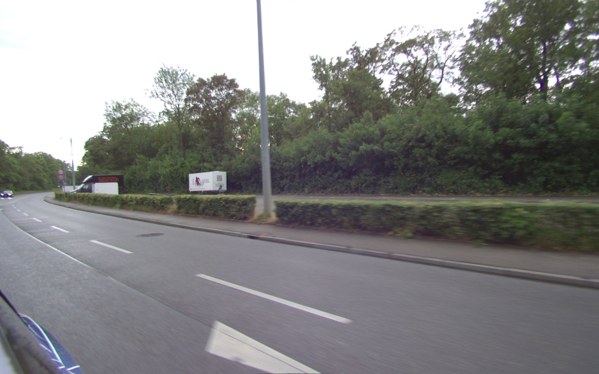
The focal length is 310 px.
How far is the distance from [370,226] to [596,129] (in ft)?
57.4

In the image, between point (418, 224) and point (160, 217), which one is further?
point (160, 217)

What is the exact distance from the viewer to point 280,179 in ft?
116

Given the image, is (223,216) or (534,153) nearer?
(223,216)

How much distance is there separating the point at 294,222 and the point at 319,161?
19118mm

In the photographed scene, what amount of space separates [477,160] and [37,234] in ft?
84.2

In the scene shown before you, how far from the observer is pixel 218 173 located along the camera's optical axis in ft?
131

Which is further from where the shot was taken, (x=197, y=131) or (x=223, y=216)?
(x=197, y=131)

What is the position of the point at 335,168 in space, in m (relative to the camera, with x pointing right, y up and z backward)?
(3.95, 1.60, -30.03)

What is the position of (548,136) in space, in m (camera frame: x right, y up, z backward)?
(14.66, 2.78, -17.96)

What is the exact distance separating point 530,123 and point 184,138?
156 feet

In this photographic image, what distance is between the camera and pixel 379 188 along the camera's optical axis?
26.5 m

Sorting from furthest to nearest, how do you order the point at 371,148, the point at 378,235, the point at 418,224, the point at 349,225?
1. the point at 371,148
2. the point at 349,225
3. the point at 378,235
4. the point at 418,224

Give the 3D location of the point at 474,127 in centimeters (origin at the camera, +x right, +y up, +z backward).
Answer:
(1141, 361, -1980)

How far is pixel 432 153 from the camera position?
22421mm

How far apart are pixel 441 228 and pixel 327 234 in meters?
2.95

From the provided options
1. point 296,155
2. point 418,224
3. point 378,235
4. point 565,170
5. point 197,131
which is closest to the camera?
point 418,224

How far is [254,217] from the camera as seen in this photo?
12.0m

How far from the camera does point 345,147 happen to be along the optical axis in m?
26.7

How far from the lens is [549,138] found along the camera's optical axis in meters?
18.0

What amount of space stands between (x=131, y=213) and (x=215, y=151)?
91.8 feet

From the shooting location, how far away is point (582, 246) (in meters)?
5.75

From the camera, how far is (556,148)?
1816 centimetres
